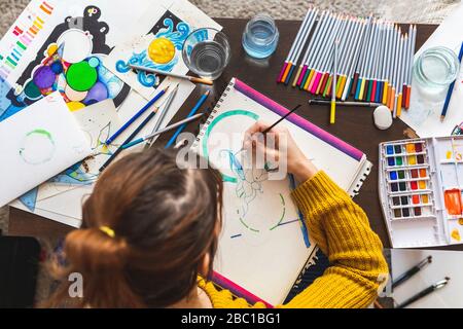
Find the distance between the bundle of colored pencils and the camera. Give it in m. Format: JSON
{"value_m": 1.23}
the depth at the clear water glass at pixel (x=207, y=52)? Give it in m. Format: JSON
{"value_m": 1.23}
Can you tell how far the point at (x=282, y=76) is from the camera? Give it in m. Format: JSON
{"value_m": 1.22}
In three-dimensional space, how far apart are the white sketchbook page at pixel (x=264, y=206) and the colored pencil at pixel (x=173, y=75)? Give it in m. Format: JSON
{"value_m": 0.30}
